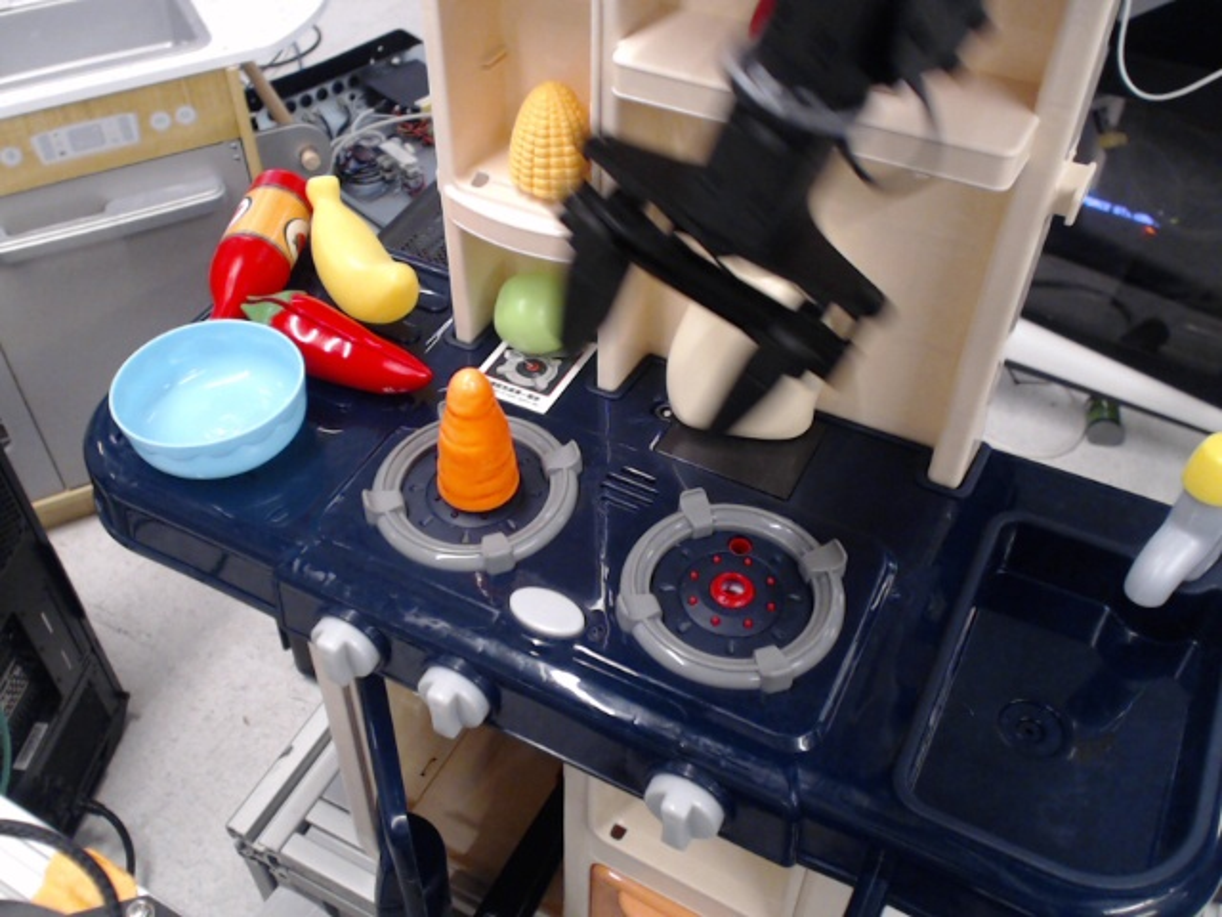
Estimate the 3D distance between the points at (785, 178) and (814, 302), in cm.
4.3
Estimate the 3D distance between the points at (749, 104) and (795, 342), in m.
0.070
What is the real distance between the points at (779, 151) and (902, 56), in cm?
3.8
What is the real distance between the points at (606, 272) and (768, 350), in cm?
5.5
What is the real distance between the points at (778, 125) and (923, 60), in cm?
4.0
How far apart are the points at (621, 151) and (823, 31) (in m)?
0.076
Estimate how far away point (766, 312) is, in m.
0.337
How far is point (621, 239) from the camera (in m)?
0.341
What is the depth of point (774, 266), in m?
0.321
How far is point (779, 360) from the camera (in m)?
0.333
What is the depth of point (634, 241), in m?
0.344
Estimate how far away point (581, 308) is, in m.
0.356
